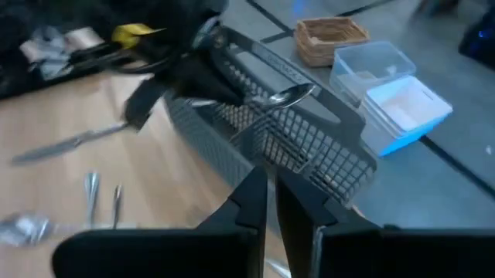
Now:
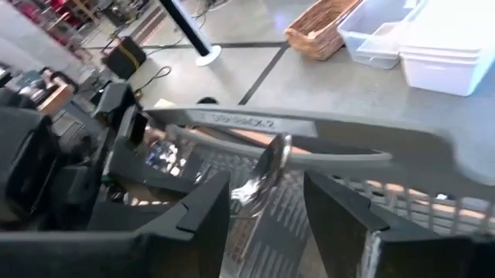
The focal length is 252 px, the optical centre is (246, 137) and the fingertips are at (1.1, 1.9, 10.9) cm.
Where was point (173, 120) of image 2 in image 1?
[238, 43]
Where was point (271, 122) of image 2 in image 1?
[300, 77]
